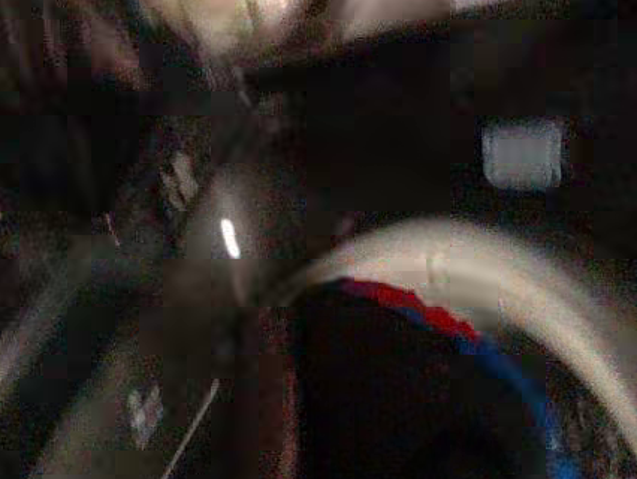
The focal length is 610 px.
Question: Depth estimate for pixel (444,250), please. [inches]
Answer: 14.9 in

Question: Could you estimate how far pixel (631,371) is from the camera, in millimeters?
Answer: 304 mm

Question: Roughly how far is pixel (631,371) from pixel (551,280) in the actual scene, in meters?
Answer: 0.058 m

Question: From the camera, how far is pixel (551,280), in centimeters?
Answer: 33.2 cm

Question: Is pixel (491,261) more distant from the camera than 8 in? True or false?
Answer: True

